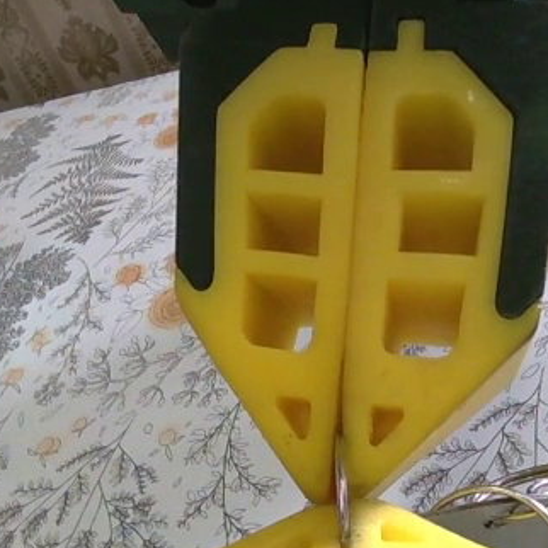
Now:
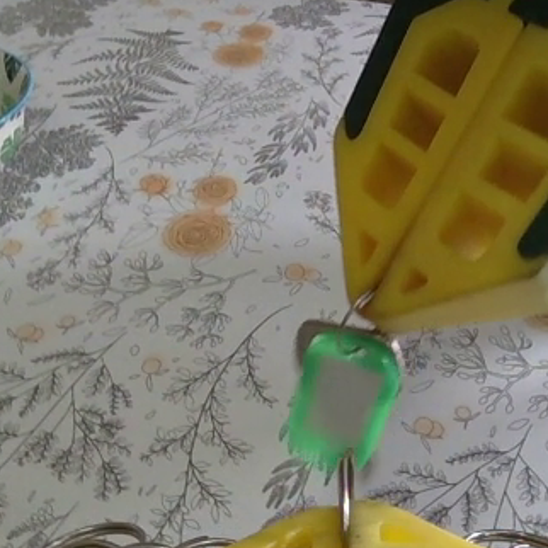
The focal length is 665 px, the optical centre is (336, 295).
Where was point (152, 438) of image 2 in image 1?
[184, 503]
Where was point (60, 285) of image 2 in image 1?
[66, 393]
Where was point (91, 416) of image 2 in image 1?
[122, 502]
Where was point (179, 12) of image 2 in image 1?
[114, 118]
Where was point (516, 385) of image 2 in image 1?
hidden
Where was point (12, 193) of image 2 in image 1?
[4, 327]
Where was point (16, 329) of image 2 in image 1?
[35, 447]
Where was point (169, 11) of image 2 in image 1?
[105, 120]
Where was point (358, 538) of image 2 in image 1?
on the gripper
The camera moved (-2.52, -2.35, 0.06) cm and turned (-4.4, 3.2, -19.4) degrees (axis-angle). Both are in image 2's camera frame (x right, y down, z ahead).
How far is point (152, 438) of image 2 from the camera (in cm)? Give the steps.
Match in image 1: (184, 503)
Lens distortion: small
Without the rotation = (184, 503) rotated by (4.4, -3.2, 19.4) degrees = (96, 384)
Parallax in x = 96 - 152 = -56 px
Pixels from centre = 96 - 336 = -240 px
Depth = (focal length · move right - pixels from centre · move ahead) / parallax = (665 · (-2.52) - (-240) · 0.06) / (-56) = (-1675.8 - (-14.4)) / (-56) = -1661.4 / (-56) = 29.7 cm
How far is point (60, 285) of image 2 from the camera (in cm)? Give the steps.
Match in image 1: (66, 393)
Lens distortion: small
Without the rotation = (66, 393) rotated by (4.4, -3.2, 19.4) degrees = (14, 241)
Parallax in x = 14 - 60 = -46 px
Pixels from centre = 14 - 336 = -322 px
Depth = (focal length · move right - pixels from centre · move ahead) / parallax = (665 · (-2.52) - (-322) · 0.06) / (-46) = (-1675.8 - (-19.32)) / (-46) = -1656.48 / (-46) = 36.0 cm
